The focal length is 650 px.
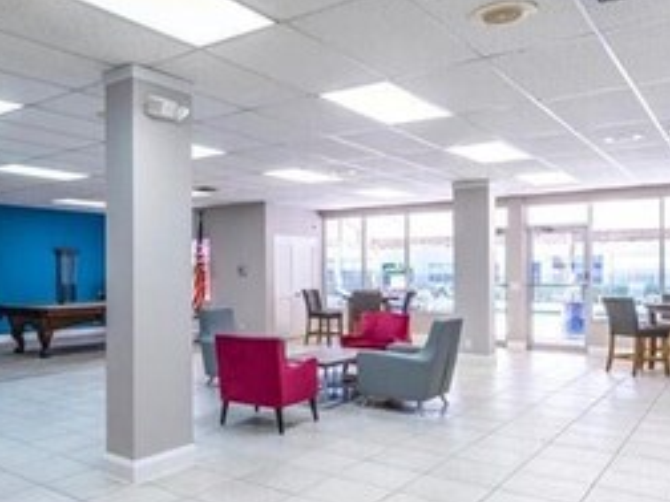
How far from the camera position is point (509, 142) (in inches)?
268

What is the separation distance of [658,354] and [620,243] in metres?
2.26

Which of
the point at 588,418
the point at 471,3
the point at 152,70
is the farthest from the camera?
the point at 588,418

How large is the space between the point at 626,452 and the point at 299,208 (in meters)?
9.22

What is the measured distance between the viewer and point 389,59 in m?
4.06

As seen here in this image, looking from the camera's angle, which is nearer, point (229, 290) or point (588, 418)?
point (588, 418)

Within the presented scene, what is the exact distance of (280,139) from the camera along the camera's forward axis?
6.34 meters

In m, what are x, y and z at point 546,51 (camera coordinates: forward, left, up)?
(4.08, -1.19, 1.17)

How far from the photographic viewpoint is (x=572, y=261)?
38.2ft

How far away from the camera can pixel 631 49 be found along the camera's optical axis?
409 cm

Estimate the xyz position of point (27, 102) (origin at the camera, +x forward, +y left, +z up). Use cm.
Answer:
(459, 234, 113)

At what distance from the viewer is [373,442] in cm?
512

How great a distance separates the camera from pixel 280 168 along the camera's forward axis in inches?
321

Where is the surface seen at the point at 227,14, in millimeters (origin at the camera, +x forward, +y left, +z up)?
(3291, 582, 1214)

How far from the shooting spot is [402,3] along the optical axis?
3.24 meters

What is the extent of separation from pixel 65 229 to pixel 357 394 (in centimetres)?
848

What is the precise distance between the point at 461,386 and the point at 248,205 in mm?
6454

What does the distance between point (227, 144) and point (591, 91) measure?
10.9 feet

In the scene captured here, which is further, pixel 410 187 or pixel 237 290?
pixel 237 290

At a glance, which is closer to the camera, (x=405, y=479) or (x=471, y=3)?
(x=471, y=3)

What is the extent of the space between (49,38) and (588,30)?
9.61 ft

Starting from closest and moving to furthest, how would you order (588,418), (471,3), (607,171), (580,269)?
1. (471,3)
2. (588,418)
3. (607,171)
4. (580,269)

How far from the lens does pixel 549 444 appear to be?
5235mm
